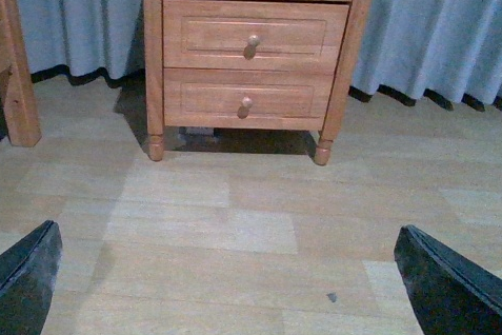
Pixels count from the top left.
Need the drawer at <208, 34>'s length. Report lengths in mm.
I'd guess 362 millimeters.

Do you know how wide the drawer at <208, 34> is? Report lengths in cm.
roughly 13.7 centimeters

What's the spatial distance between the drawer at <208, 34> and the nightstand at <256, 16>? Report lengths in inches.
About 4.0 inches, straight-line.

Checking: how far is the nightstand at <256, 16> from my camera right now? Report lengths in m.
That's 0.839 meters.

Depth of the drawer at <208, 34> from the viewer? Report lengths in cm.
About 86.0 centimeters.

